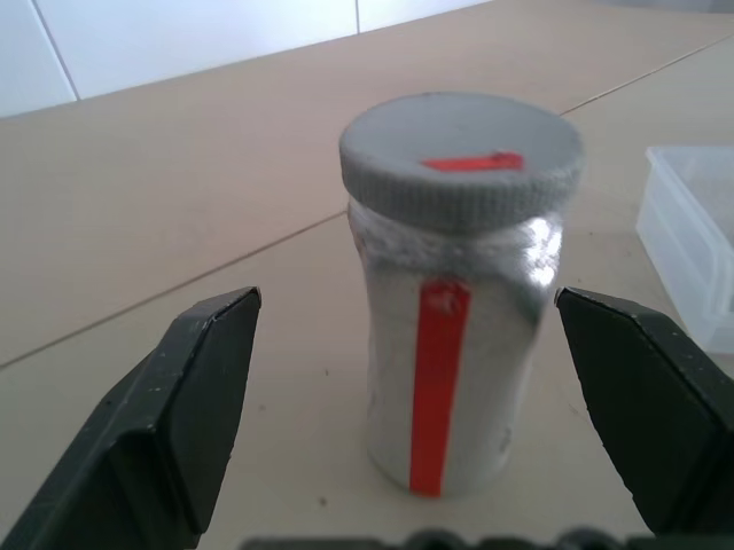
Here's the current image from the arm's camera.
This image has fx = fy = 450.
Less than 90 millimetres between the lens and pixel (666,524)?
yes
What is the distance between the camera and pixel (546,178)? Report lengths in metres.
0.076
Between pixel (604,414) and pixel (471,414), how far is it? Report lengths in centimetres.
3.3
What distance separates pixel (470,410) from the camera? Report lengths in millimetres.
108
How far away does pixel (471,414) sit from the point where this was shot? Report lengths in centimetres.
10.9
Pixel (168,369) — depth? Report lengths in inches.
2.6
